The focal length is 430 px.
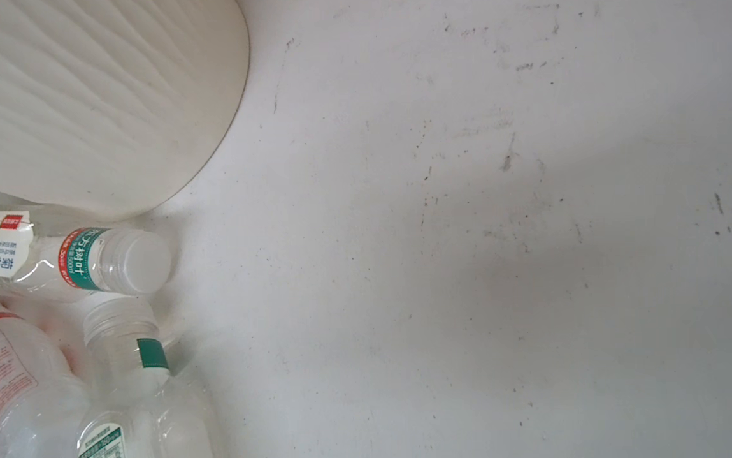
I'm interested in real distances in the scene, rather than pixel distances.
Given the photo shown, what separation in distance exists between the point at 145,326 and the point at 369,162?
171mm

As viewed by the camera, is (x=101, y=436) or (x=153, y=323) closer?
(x=101, y=436)

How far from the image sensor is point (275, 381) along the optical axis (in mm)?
253

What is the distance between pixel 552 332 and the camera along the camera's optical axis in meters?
0.208

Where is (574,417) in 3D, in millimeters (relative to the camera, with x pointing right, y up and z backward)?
(96, -82, -194)

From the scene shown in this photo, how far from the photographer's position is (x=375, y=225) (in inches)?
10.27

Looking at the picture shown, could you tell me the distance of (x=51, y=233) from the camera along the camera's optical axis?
0.942ft

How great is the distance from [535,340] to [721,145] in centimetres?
12.5

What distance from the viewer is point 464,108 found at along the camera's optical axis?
0.865ft

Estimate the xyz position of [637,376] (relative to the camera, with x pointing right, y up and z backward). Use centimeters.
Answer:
(12.3, -6.3, -19.1)

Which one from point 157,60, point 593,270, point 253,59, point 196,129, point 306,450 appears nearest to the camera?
point 593,270

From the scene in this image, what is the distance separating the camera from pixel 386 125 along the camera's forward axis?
280 mm

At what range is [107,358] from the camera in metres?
0.246

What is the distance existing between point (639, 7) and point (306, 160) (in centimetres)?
21.2

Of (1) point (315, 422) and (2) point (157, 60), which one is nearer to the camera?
(1) point (315, 422)

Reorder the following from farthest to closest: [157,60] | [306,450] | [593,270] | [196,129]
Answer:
[196,129]
[157,60]
[306,450]
[593,270]

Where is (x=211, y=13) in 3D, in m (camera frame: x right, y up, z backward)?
(-0.108, 0.141, -0.308)

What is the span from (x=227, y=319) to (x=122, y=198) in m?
0.118

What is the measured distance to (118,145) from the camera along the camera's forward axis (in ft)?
0.899

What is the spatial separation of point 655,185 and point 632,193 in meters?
0.010

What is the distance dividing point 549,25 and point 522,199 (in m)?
0.105

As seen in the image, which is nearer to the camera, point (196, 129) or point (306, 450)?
point (306, 450)

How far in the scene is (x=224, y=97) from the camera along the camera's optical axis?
321 mm
